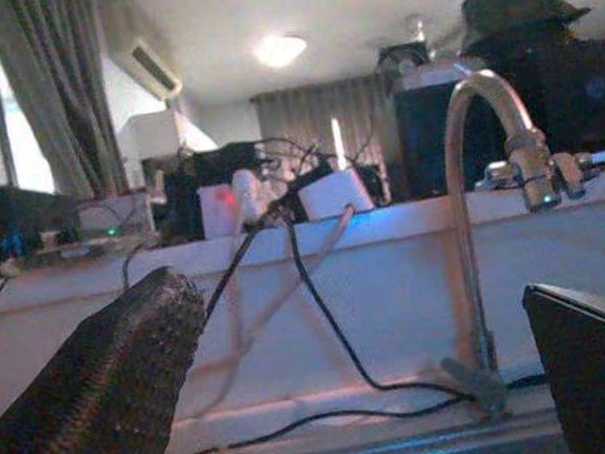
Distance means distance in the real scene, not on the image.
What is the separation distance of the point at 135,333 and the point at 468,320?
0.521 m

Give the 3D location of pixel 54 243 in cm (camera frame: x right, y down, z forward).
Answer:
(-33.7, 2.3, 69.7)

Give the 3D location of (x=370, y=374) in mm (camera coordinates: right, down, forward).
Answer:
(75, 165, 560)

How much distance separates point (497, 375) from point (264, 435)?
0.261m

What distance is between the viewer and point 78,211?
76.4cm

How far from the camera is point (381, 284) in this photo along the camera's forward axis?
0.555 metres

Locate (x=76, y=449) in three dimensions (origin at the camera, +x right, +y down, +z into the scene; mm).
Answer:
(-28, 27, 61)

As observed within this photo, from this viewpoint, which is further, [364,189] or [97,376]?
[364,189]

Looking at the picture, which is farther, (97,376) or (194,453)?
(194,453)

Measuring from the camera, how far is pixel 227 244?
0.546m

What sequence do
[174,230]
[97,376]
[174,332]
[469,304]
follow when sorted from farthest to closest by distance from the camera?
[174,230]
[469,304]
[174,332]
[97,376]

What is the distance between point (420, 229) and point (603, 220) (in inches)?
8.15

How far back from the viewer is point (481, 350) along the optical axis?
513mm

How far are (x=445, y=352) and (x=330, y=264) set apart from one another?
161 mm

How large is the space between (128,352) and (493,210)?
522mm

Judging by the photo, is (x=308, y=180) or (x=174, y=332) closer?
(x=174, y=332)

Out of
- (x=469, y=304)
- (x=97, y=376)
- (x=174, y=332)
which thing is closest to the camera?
(x=97, y=376)

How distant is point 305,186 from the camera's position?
1.794ft

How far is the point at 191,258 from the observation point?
1.809 ft

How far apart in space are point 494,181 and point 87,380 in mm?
310

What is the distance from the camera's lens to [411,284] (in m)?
0.553

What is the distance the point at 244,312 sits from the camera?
56.1 centimetres

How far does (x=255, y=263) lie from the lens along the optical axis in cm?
55.3
